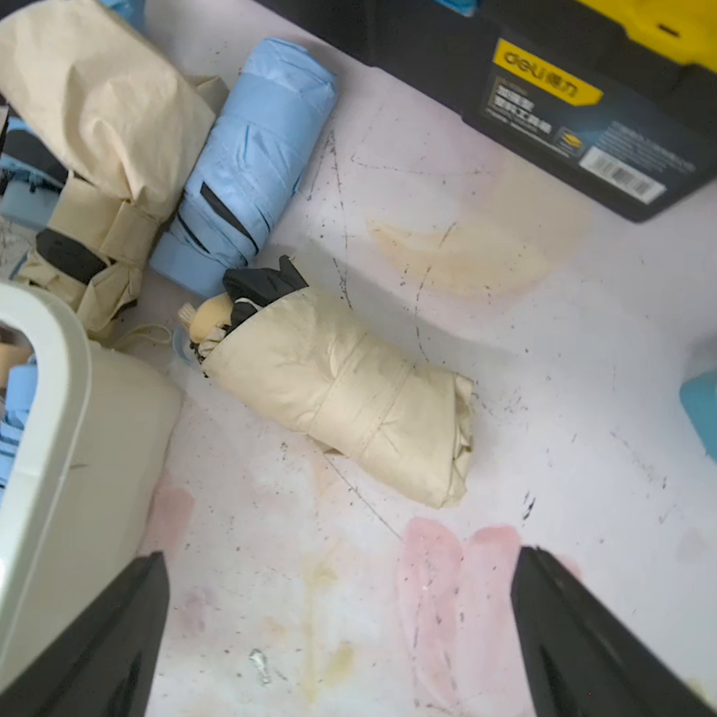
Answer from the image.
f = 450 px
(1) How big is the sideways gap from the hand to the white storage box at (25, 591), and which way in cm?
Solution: 10.2 centimetres left
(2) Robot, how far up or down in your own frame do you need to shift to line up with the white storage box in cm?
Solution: 5.1 centimetres down
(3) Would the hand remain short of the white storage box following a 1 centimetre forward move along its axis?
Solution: yes
